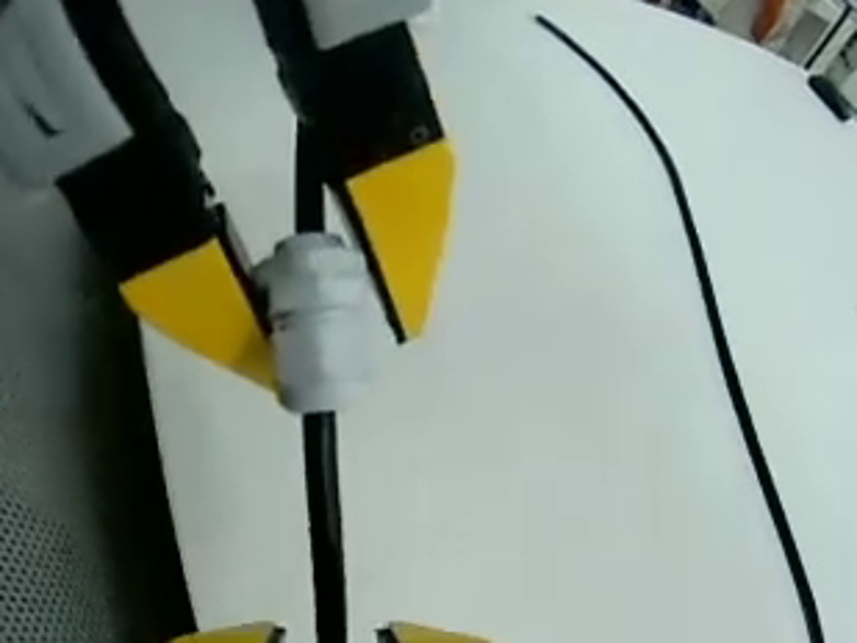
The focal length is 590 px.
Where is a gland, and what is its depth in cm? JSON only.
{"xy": [312, 325], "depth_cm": 10.6}
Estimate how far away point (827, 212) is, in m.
0.45
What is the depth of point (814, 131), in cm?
56.6
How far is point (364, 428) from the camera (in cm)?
23.1
